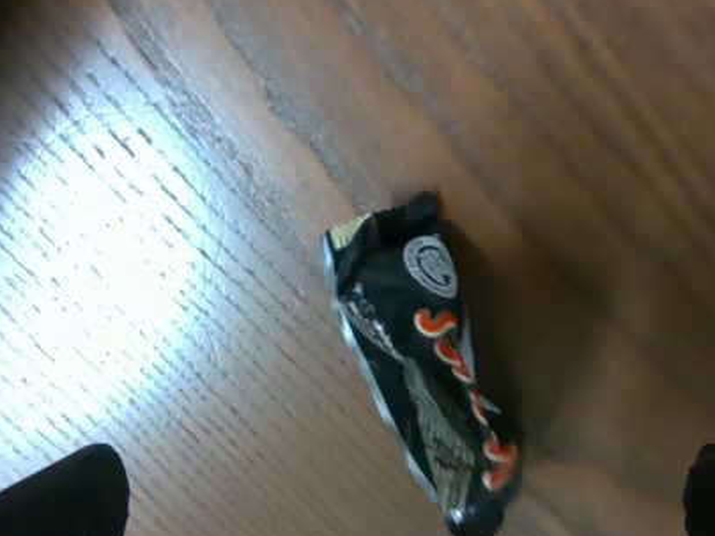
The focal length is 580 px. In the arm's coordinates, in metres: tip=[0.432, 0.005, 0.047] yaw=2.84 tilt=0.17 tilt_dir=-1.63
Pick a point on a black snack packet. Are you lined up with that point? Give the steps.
Black snack packet: at (392, 271)
Where the gripper would land: (410, 392)
Offset right in the picture ~ -0.004 m
Offset up in the picture ~ 0.027 m
Picture right, in the arm's axes = (cos(yaw), sin(yaw)) = (cos(2.84), sin(2.84)) = (-0.955, 0.297)
Picture up, in the arm's axes = (-sin(yaw), cos(yaw)) = (-0.297, -0.955)
Move = offset right * picture right + offset up * picture up = -0.004 * (-0.955, 0.297) + 0.027 * (-0.297, -0.955) = (-0.004, -0.027) m
Target = tip + move = (0.432, 0.005) + (-0.004, -0.027) = (0.428, -0.022) m
Length of the move = sqrt((-0.004)**2 + (-0.027)**2) = 0.027 m
Lined up (within 0.02 m)? 0.027 >= 0.02, so no
